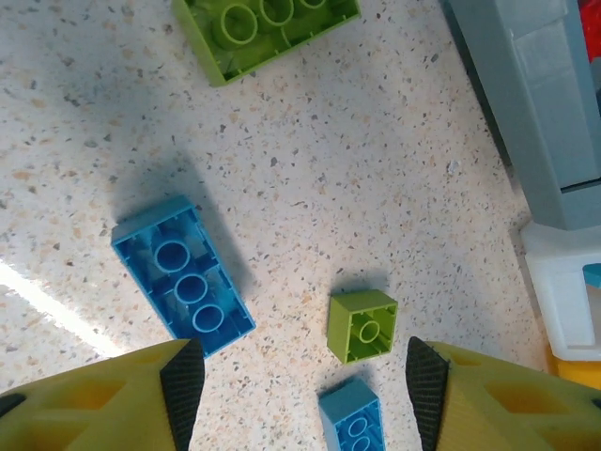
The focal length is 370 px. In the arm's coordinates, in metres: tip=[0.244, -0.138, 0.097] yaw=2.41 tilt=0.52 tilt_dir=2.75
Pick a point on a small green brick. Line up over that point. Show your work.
Small green brick: pixel (363, 325)
Going straight down, the gripper lands at: (229, 265)
Offset right in the image ≈ 0.068 m
Offset up in the image ≈ -0.048 m
Image right, in the arm's axes = (cos(yaw), sin(yaw)) = (cos(2.41), sin(2.41)) = (-0.744, 0.668)
Image up, in the arm's axes = (-sin(yaw), cos(yaw)) = (-0.668, -0.744)
Move = offset right × image right + offset up × image up = 0.068 × (-0.744, 0.668) + (-0.048) × (-0.668, -0.744) = (-0.019, 0.081) m
Target = tip + move = (0.244, -0.138) + (-0.019, 0.081) = (0.225, -0.057) m
Distance to move = √((-0.019)² + 0.081²) = 0.083 m
Lined up before the move (within 0.02 m)? 0.083 ≥ 0.02, so no
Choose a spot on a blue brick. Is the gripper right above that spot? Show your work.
Blue brick: pixel (183, 276)
Going straight down, the gripper lands at: (229, 265)
Offset right in the image ≈ -0.019 m
Offset up in the image ≈ -0.001 m
Image right, in the arm's axes = (cos(yaw), sin(yaw)) = (cos(2.41), sin(2.41)) = (-0.744, 0.668)
Image up, in the arm's axes = (-sin(yaw), cos(yaw)) = (-0.668, -0.744)
Move = offset right × image right + offset up × image up = -0.019 × (-0.744, 0.668) + (-0.001) × (-0.668, -0.744) = (0.015, -0.012) m
Target = tip + move = (0.244, -0.138) + (0.015, -0.012) = (0.259, -0.150) m
Distance to move = √(0.015² + (-0.012)²) = 0.019 m
Lined up (within 0.02 m)? 0.019 < 0.02, so yes
